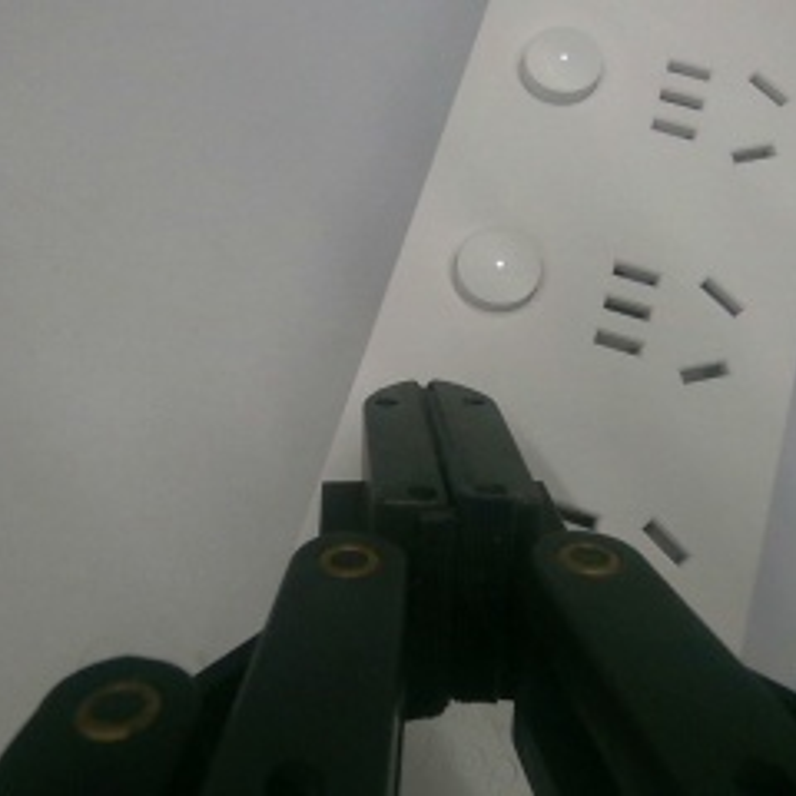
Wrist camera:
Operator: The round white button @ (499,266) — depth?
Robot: 119 mm
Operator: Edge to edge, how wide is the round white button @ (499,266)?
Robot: 14 mm
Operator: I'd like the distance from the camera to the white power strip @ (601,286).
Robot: 119 mm
